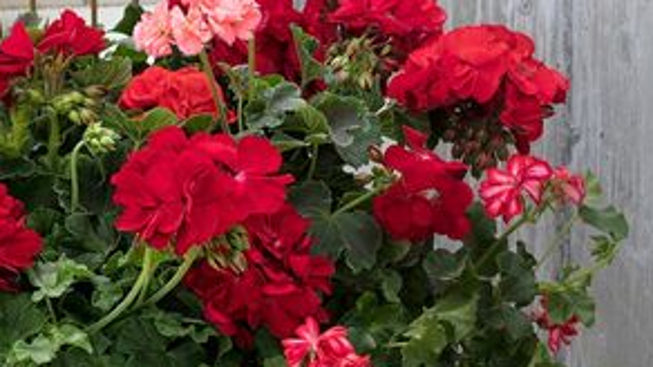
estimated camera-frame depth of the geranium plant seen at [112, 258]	284 cm
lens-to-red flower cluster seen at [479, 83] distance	289 cm
